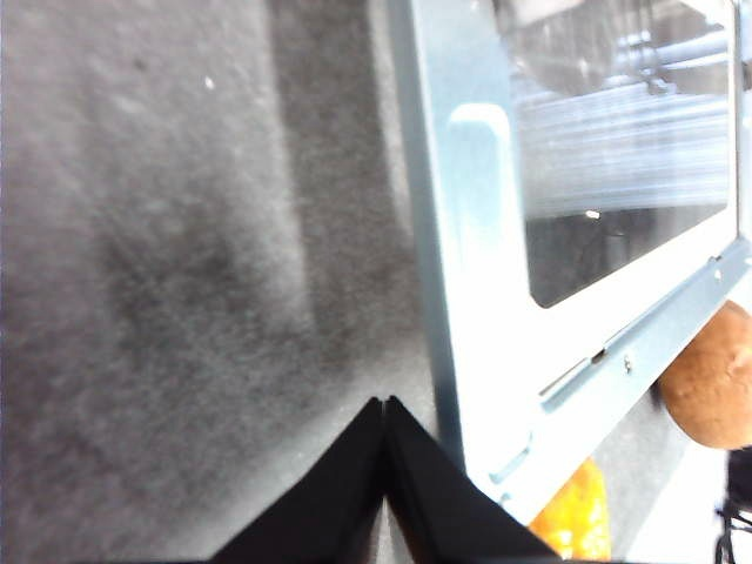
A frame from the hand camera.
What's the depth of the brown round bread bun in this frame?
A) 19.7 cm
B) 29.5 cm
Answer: B
